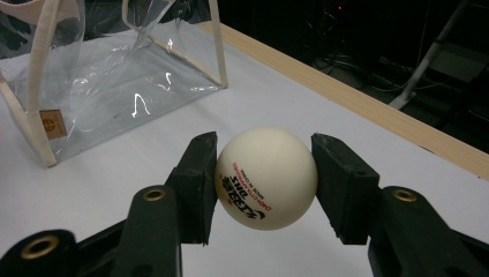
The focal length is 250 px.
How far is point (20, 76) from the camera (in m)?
0.372
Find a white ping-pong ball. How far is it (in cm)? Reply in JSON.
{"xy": [265, 178], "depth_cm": 8.1}
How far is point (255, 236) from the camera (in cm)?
22.5
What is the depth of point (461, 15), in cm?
113.3
